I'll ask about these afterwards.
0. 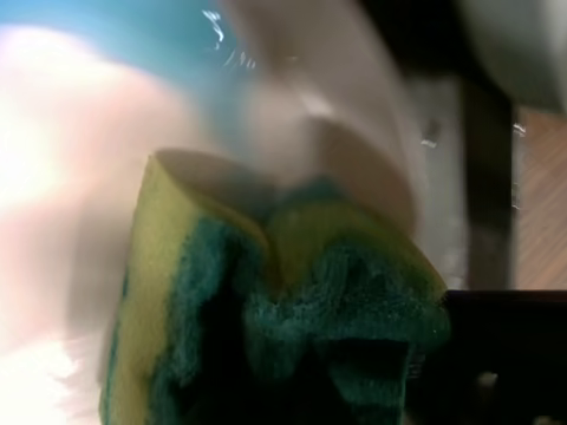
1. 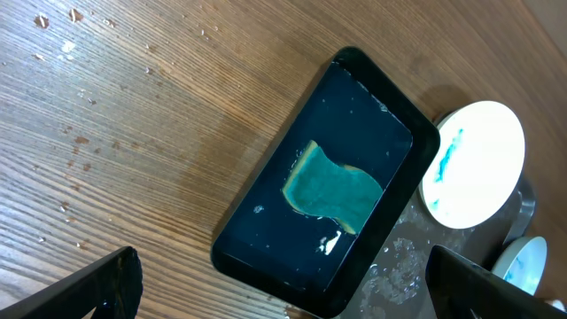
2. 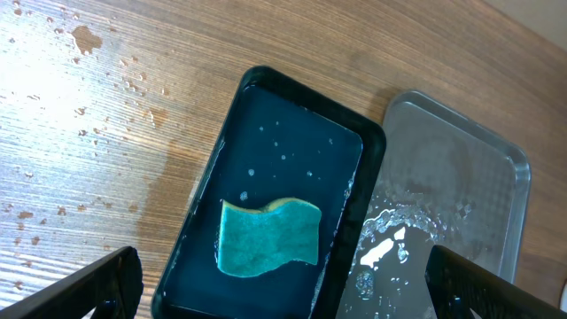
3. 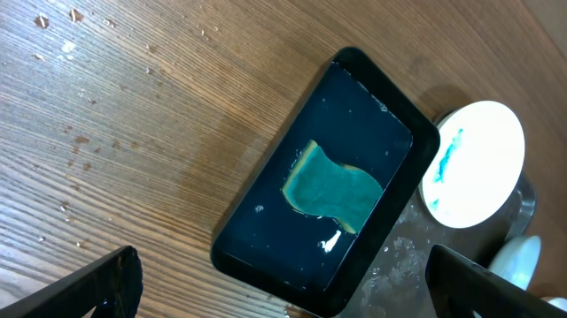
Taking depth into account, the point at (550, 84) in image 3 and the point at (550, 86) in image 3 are 0.5 centimeters apart.
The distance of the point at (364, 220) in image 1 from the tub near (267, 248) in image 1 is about 12.4 centimeters.
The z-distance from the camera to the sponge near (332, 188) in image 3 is 32.3 centimeters.
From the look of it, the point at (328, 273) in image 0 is 7.9 centimeters from the camera.
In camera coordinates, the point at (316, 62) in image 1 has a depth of 32.9 centimeters.
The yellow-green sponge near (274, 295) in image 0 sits 7.5 centimeters from the camera.
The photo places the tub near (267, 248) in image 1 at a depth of 33.4 centimeters.
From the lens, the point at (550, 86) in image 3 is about 49.0 centimeters away.
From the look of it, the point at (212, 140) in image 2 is 31.6 centimeters from the camera.
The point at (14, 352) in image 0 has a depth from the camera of 8.2 centimeters.
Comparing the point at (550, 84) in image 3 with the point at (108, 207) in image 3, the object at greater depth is the point at (550, 84) in image 3.
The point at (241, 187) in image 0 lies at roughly 9.6 centimeters from the camera.
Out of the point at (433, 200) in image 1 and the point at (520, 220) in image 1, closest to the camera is the point at (433, 200) in image 1.
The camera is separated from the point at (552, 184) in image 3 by 53.0 centimeters.
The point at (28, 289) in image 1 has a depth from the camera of 25.7 centimeters.
